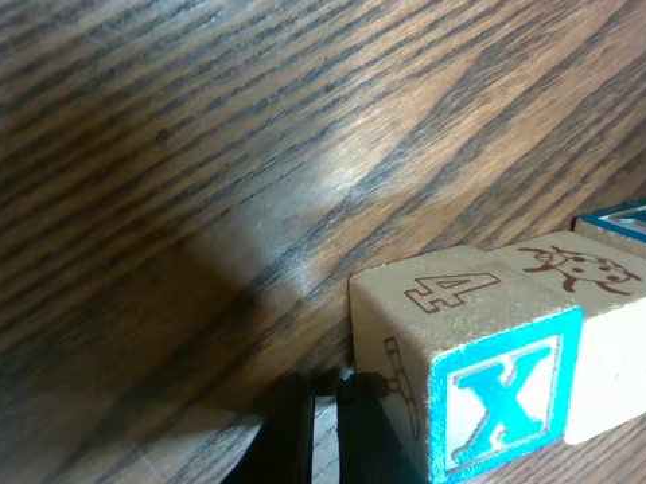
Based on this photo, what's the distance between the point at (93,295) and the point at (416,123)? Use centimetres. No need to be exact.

7 cm

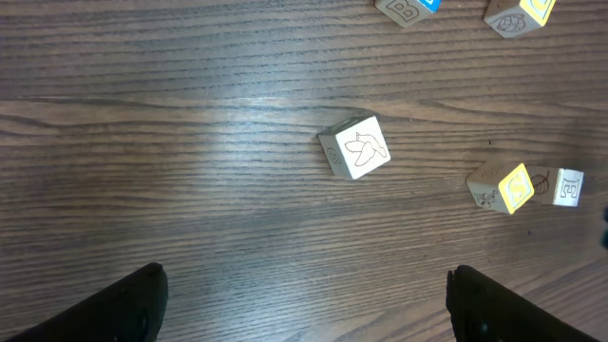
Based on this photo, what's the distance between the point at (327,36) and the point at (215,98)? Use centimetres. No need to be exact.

8 cm

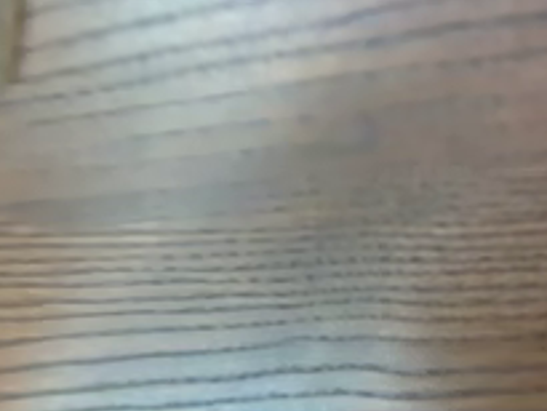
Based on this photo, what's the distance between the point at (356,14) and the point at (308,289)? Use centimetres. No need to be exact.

8 cm

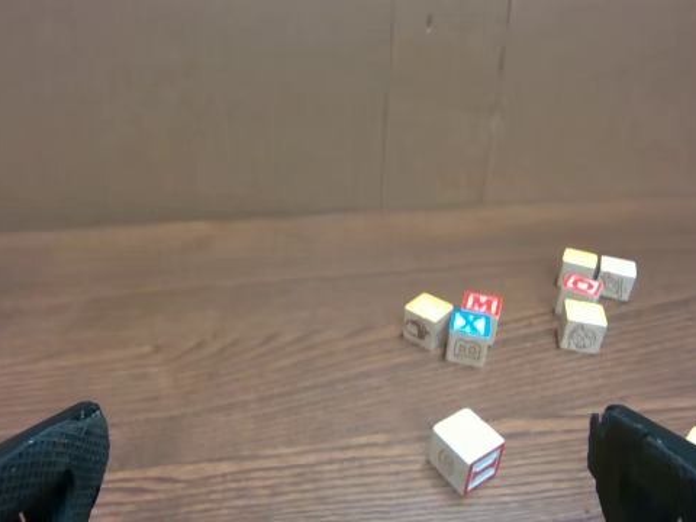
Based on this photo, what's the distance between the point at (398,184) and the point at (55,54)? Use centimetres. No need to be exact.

42 cm

